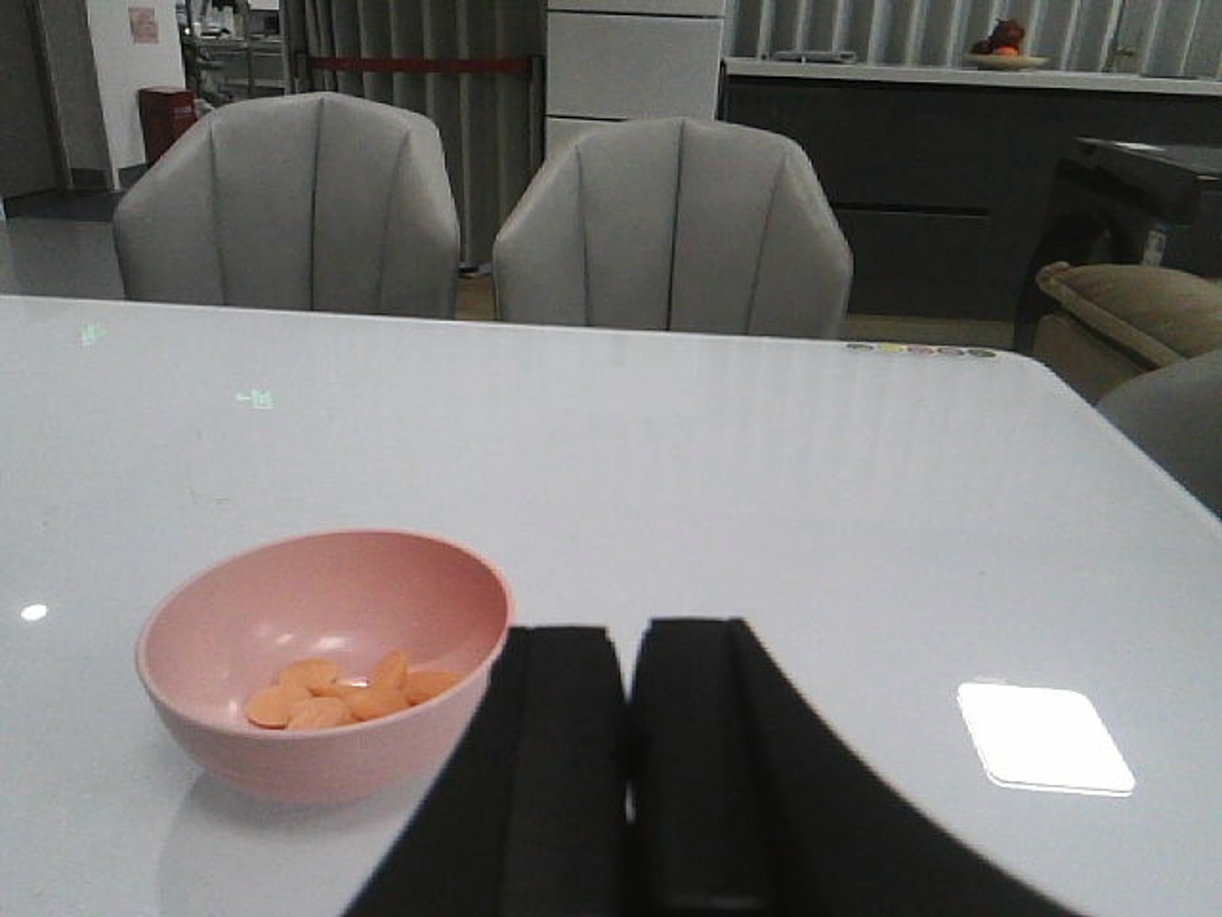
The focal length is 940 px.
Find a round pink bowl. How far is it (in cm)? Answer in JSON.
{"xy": [346, 597], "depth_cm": 41.3}
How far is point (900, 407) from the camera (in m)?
0.737
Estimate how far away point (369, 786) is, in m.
0.325
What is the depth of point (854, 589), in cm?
49.5
